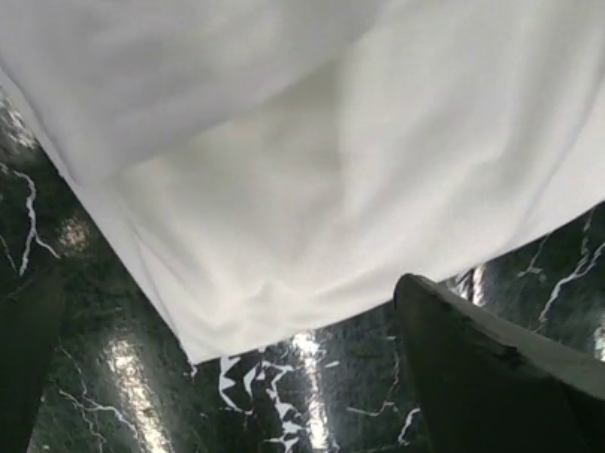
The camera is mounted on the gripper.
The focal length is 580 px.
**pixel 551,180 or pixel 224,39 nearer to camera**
Closer: pixel 224,39

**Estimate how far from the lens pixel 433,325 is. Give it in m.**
It's roughly 0.130 m from the lens.

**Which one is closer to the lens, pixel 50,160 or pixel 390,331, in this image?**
I'd say pixel 50,160.

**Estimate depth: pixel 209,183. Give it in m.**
Estimated at 0.178 m.

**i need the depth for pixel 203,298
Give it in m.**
Close to 0.196 m.

